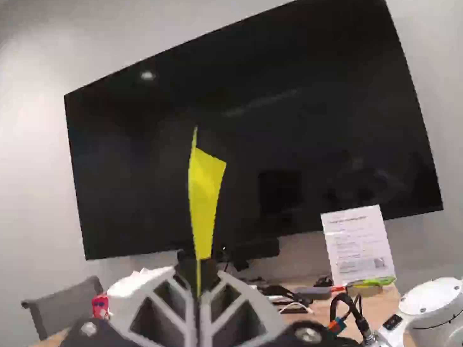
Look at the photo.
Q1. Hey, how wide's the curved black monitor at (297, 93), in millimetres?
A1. 955 mm

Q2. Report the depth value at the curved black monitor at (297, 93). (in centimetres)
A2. 122.3 cm

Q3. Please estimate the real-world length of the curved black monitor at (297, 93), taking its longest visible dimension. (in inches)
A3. 64.7 in

